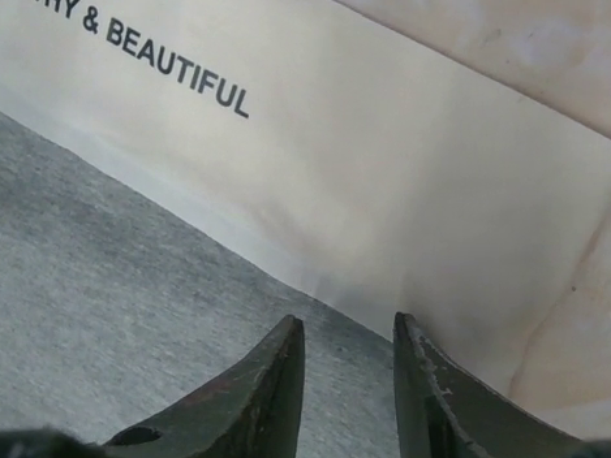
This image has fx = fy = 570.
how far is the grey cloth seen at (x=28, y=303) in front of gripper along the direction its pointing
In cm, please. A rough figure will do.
3
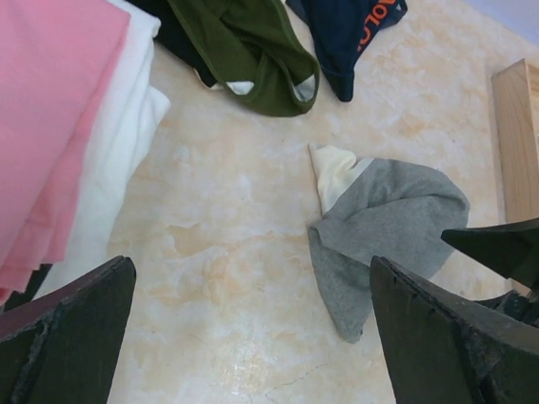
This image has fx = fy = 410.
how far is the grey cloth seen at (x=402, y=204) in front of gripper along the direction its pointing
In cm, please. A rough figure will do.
19
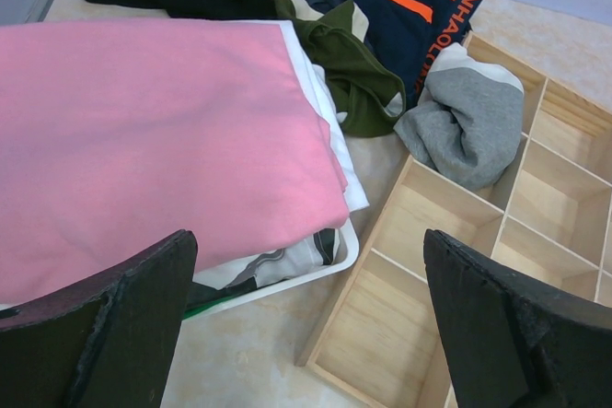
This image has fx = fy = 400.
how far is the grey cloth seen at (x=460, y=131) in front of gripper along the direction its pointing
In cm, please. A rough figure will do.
22
